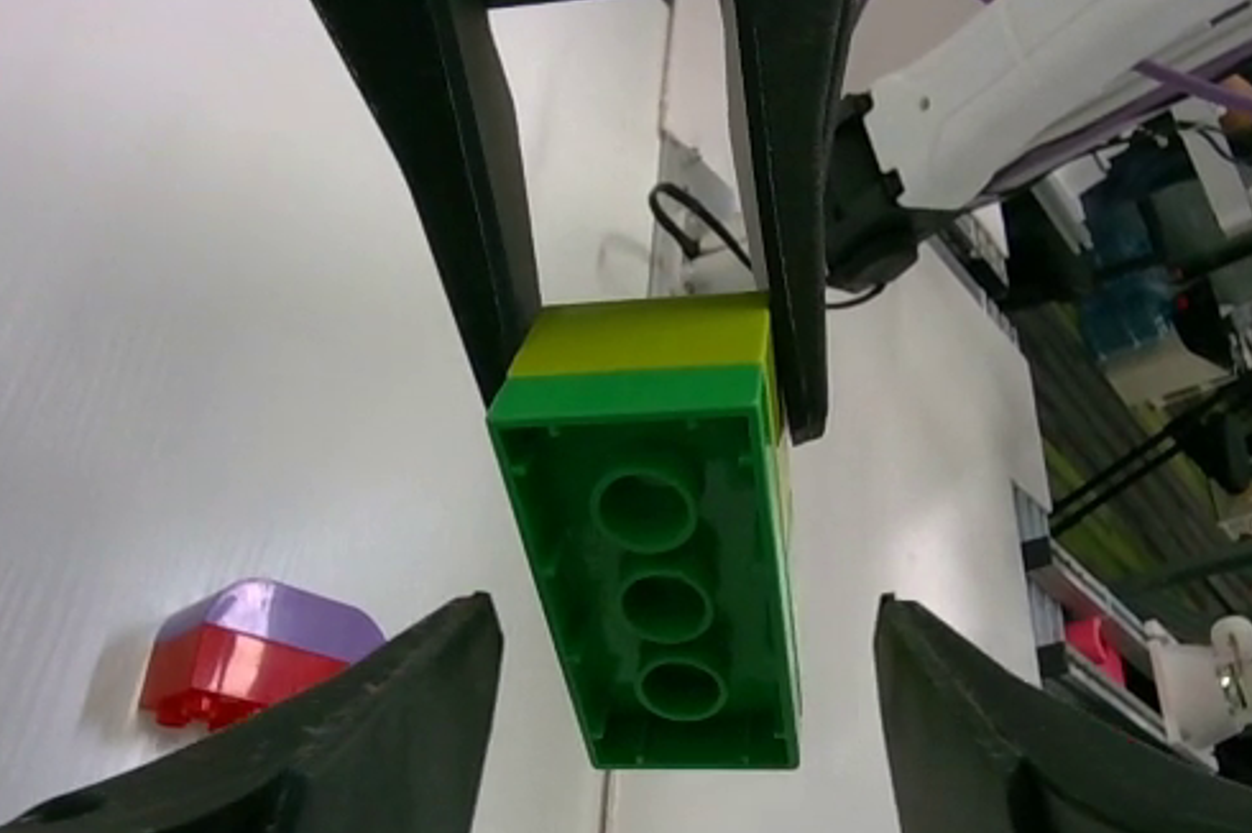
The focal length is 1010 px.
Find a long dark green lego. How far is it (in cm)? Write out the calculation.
Location: (642, 473)
Edge pixels: (534, 577), (784, 561)
Size in the image = √((784 − 534)² + (577 − 561)²) = 251 px
Real size ≈ 3.2 cm
Depth = focal length × real size ÷ size in the image = 1010 × 3.2 ÷ 251 = 12.9 cm
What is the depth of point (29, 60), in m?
0.330
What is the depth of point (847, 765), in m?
0.578
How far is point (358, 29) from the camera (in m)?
0.112
